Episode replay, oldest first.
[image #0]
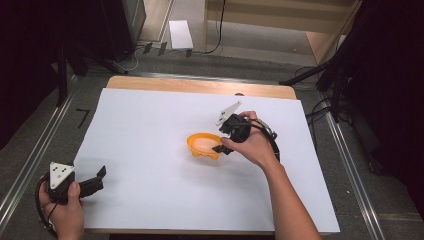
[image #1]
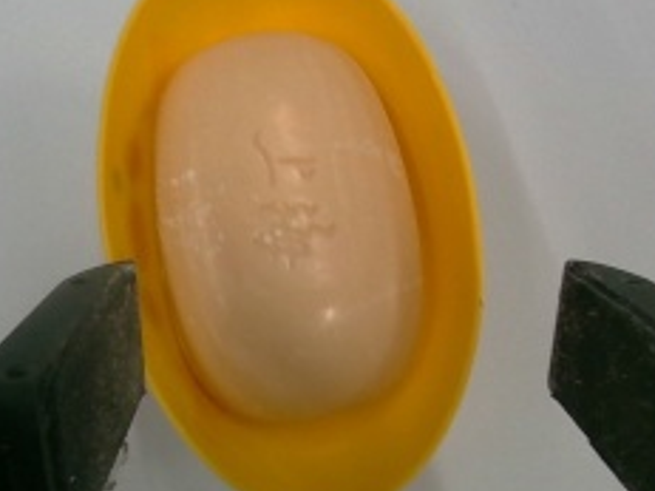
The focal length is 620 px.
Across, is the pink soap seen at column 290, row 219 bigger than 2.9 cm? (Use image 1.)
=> Yes.
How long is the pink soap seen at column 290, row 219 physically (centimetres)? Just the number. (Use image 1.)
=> 9
